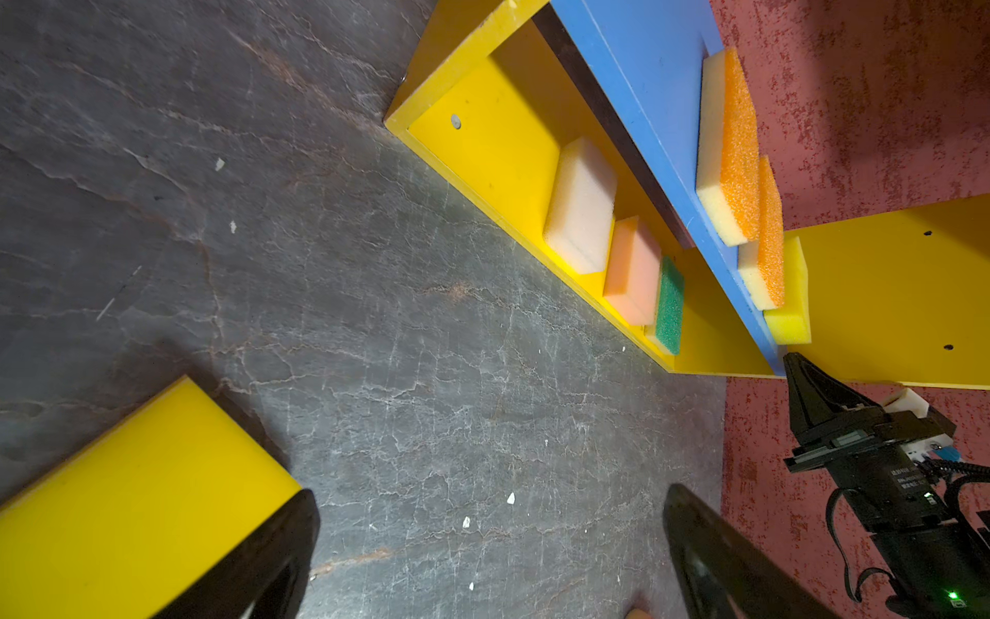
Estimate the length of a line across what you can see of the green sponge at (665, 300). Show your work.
True size ≈ 12.4 cm
Edges: (662, 351), (669, 256)
Size in pixels = √((669 - 662)² + (351 - 256)²) = 95 px
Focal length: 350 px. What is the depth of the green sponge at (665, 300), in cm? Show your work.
Depth = focal length · true size / size in pixels = 350 · 12.4 / 95 = 45.7 cm
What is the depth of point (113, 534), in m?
0.123
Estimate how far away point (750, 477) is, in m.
0.707
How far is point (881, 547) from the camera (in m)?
0.289
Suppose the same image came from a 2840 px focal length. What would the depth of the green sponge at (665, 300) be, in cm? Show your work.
Depth = focal length · true size / size in pixels = 2840 · 12.4 / 95 = 370.7 cm
